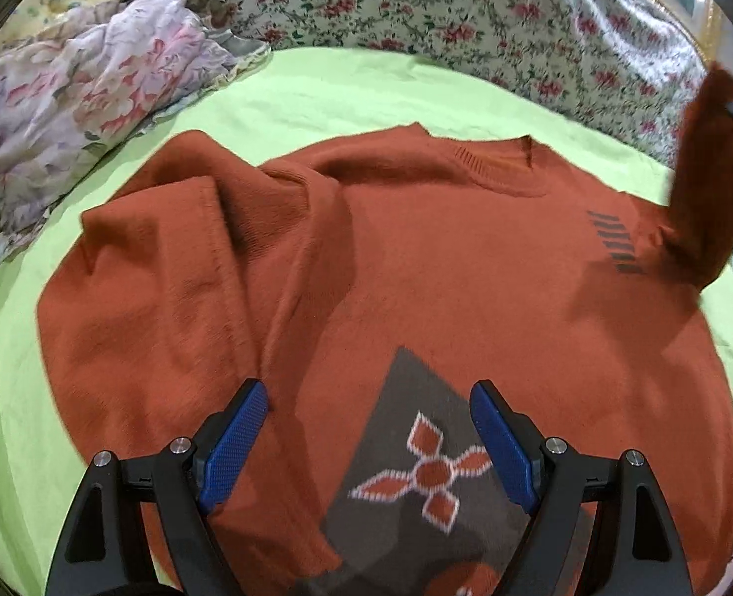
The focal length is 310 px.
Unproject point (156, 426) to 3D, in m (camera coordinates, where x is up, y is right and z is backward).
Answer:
(-0.057, -0.094, -0.103)

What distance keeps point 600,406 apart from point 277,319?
210 mm

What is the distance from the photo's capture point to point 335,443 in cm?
12.8

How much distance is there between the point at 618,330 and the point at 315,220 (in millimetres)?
251

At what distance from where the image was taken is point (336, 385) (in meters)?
0.144

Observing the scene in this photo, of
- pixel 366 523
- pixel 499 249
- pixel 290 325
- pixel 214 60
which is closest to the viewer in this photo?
pixel 366 523

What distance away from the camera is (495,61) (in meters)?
0.332

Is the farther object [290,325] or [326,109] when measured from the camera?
[326,109]

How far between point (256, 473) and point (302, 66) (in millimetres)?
433

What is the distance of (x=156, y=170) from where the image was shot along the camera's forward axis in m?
0.151

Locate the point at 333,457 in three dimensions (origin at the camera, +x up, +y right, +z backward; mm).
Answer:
(-72, -15, -124)

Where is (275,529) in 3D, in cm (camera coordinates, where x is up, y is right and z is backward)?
(-9.4, -3.7, -9.4)

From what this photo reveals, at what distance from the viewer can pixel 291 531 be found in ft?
0.312

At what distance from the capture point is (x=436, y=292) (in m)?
0.184

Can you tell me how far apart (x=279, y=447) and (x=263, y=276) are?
83mm

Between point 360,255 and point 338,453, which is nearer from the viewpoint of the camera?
point 338,453

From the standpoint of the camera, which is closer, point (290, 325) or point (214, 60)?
point (290, 325)

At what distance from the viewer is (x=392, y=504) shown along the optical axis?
11.4cm

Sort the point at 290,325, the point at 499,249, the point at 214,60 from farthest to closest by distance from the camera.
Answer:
1. the point at 214,60
2. the point at 499,249
3. the point at 290,325

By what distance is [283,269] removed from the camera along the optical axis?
149 millimetres

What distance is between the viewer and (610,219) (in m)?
0.277

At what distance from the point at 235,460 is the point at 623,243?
15.88 inches

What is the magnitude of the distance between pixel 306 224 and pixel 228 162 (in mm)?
64
